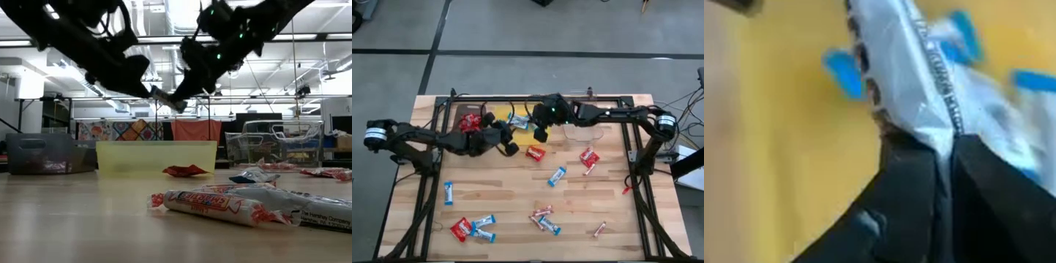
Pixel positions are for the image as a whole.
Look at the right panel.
Q1. Work out how far the blue-and-white bar at 885,40 is from the camera's viewpoint.
A1. 110mm.

Q2. How far away does the surface at 828,260 sit from the point where this was shot?
A2. 62mm.

Q3. I wonder if the surface at 885,245 is further away from the camera than the surface at 803,241.
A3. No.

Q4. What depth would a depth sensor at the camera report for the surface at 943,192?
A4. 98mm.

Q5. Compute the depth of the surface at 768,162 in camera coordinates.
A5. 282mm.

Q6. Please report the distance between the lens and the surface at 815,225.
A6. 269mm.

Q7. How far away does the surface at 920,9 sit from the point where this was shot?
A7. 314mm.

Q8. What's the as-the-crow-flies distance from the blue-and-white bar at 885,40 to the surface at 803,241?
A8. 174mm.

